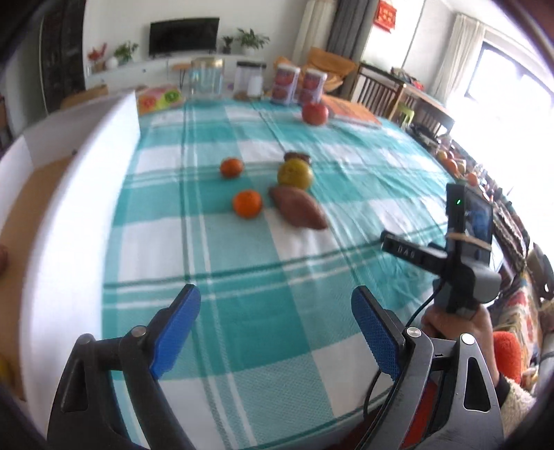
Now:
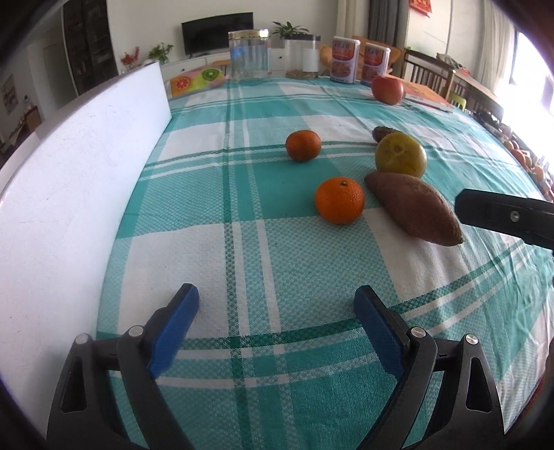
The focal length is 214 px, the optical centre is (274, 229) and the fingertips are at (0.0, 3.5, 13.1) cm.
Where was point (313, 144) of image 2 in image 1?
[237, 167]
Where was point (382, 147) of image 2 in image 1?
[281, 169]
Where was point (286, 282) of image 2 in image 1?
[214, 248]
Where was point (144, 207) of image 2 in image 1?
[130, 206]
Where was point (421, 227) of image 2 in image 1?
[298, 220]
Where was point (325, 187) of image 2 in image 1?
[238, 196]
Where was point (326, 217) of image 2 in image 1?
[238, 214]
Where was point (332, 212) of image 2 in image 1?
[241, 211]
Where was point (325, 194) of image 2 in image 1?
[238, 200]
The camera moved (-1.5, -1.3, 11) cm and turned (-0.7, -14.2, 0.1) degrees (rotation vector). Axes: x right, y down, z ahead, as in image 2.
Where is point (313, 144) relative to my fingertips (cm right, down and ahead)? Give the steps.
Same point in image 1: (237, 167)
Lens distortion: too large to triangulate
Depth ≈ 17.5 cm
Right of the camera ≈ 3.4 cm
Down from the camera ≈ -7.4 cm
Offset = (right, down, depth) − fingertips = (3.4, -7.4, 17.5) − (0.0, 3.5, 13.1) = (3.4, -10.9, 4.4) cm
Between the fingers? no
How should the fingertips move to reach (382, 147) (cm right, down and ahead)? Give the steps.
Same point in image 1: (281, 169)
Lens distortion: too large to triangulate
Depth ≈ 15.6 cm
Right of the camera ≈ 9.2 cm
Down from the camera ≈ -6.9 cm
Offset = (right, down, depth) − fingertips = (9.2, -6.9, 15.6) − (0.0, 3.5, 13.1) = (9.2, -10.4, 2.5) cm
Between the fingers? no
